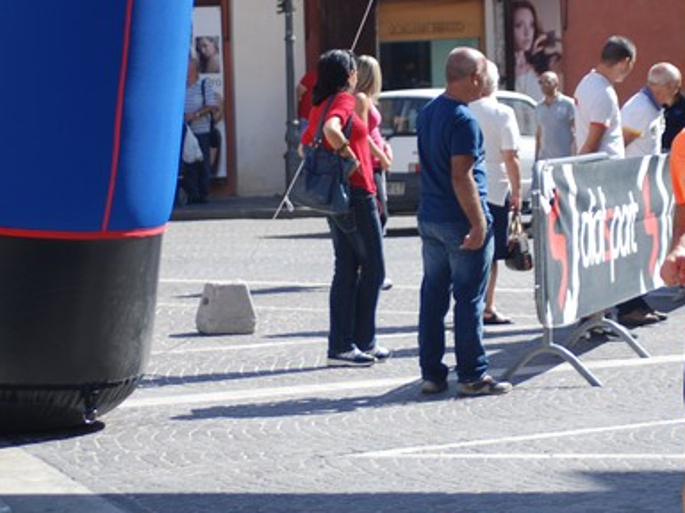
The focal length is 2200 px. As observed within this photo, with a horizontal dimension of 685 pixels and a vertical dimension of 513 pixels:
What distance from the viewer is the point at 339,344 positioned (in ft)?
41.1

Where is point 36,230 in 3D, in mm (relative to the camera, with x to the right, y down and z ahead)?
(-1330, -112, 9573)

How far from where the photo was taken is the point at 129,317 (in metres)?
10.0

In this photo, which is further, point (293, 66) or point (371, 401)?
point (293, 66)

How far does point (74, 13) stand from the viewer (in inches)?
374

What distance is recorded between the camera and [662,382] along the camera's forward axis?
38.4 feet

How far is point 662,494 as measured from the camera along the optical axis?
859cm

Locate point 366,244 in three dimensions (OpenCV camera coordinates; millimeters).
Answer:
(136, -65, 12390)

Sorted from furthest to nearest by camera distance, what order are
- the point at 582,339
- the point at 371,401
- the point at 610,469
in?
the point at 582,339 → the point at 371,401 → the point at 610,469

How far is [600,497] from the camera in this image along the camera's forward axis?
8532 mm

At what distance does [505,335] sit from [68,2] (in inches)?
202

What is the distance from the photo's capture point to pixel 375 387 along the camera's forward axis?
11.7 m

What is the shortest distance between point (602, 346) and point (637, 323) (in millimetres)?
1247

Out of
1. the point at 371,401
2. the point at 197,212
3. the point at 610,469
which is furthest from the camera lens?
the point at 197,212

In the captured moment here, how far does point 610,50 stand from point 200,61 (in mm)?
17689

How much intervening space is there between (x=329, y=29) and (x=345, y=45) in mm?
326

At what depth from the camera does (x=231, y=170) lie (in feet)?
102

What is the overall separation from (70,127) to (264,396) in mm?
2441

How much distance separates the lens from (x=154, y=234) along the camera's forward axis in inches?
397

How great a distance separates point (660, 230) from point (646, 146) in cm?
71

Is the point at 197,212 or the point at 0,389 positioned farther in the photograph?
the point at 197,212

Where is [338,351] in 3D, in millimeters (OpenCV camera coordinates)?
(-25, 543, 12533)

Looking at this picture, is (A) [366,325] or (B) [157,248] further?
(A) [366,325]
